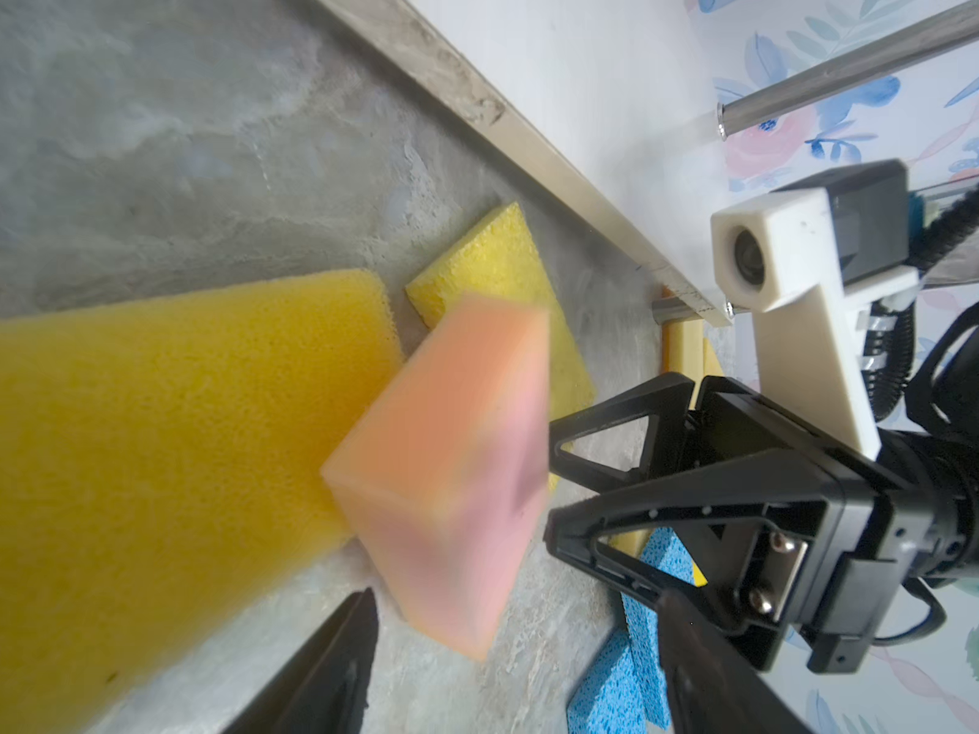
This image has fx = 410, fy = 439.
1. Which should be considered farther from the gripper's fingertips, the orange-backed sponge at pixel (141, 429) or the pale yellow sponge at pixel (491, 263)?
the pale yellow sponge
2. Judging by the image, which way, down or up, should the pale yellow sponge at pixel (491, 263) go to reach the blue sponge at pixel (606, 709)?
down
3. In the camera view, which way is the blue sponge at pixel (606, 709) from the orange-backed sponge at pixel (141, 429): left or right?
right
